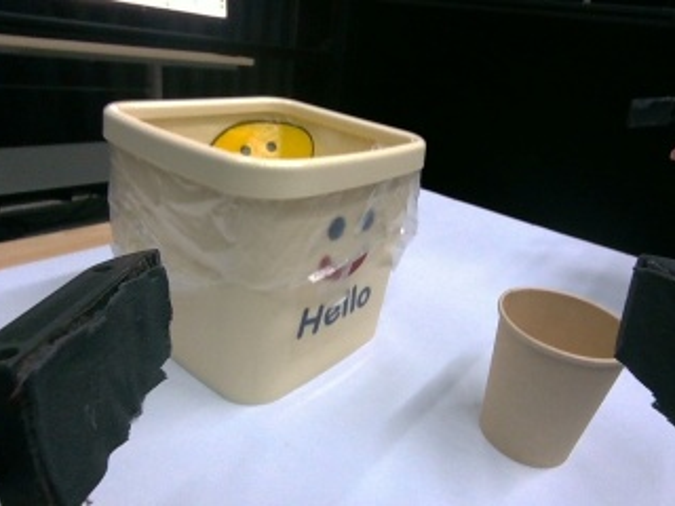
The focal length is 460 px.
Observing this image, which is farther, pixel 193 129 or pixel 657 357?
pixel 193 129

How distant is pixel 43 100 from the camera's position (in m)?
1.611

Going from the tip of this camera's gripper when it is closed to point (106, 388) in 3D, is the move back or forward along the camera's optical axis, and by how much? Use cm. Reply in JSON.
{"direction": "back", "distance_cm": 5.0}

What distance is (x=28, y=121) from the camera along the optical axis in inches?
62.66

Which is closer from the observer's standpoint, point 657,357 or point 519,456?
point 657,357

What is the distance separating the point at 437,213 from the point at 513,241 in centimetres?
11.3

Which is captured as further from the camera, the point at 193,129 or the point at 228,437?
the point at 193,129

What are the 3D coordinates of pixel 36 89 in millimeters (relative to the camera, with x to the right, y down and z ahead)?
(-1026, -559, 1583)

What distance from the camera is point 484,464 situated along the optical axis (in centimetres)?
24.8

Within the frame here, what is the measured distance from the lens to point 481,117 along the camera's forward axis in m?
0.943

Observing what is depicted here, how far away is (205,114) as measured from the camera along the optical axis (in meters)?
0.335

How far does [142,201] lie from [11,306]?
6.87 inches

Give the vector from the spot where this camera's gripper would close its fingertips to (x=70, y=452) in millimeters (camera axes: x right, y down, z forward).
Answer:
(-45, 16, -58)

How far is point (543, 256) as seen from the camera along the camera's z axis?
550 mm

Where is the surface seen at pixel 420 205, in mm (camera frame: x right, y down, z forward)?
(123, -70, 671)

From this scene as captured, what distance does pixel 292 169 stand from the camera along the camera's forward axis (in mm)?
208

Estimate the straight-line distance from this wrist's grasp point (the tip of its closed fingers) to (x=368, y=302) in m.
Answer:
0.203

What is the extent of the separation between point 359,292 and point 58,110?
1.792m

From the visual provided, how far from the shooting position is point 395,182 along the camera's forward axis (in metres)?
0.280

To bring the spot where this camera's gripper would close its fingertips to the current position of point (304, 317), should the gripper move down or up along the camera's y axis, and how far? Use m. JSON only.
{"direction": "down", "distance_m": 0.029}

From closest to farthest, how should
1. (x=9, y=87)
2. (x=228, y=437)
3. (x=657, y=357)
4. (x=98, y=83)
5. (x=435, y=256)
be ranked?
(x=657, y=357) < (x=228, y=437) < (x=435, y=256) < (x=9, y=87) < (x=98, y=83)

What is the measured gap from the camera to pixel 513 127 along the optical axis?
2.980 ft

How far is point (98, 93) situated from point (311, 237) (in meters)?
1.883

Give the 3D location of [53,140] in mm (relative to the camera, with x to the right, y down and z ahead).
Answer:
(-1032, -412, 1687)

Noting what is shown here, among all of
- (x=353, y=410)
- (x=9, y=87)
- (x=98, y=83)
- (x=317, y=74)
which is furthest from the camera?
(x=98, y=83)

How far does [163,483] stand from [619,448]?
10.18 inches

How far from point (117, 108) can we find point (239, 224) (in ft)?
0.393
